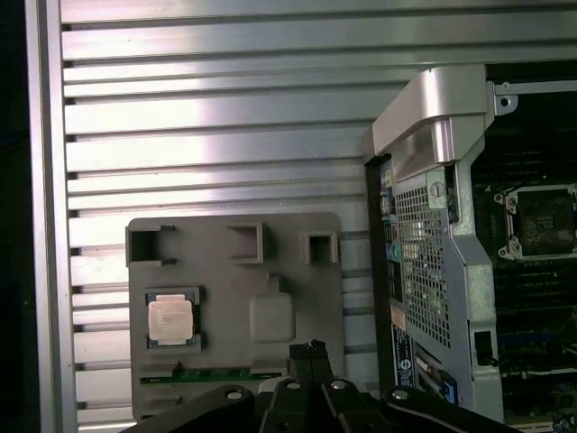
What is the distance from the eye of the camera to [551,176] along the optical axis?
1.185 feet

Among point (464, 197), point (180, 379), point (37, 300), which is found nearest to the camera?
point (464, 197)

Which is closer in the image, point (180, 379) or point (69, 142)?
point (180, 379)

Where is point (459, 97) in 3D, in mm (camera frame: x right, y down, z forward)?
(102, -72, 210)

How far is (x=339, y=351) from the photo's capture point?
14.50 inches

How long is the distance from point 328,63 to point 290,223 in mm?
176

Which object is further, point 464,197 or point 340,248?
point 340,248

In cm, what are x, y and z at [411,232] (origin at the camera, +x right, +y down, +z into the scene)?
(10.1, 1.0, 28.9)

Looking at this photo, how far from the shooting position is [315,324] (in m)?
0.368

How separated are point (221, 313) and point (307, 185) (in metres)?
0.160

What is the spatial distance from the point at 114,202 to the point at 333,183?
23.1cm

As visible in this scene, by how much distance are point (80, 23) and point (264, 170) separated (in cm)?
25.5

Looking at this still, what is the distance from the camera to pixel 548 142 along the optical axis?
1.188 feet

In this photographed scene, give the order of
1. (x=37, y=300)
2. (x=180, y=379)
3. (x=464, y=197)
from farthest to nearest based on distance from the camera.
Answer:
(x=37, y=300) > (x=180, y=379) > (x=464, y=197)

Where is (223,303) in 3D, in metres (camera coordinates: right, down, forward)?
(-0.065, 0.085, 0.366)

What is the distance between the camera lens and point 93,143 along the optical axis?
375mm

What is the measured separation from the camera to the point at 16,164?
1.193m

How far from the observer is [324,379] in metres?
0.125

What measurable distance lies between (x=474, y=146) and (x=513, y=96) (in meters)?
0.036

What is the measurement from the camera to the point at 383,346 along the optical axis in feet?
1.179

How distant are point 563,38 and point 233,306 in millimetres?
457

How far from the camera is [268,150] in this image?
0.378 m
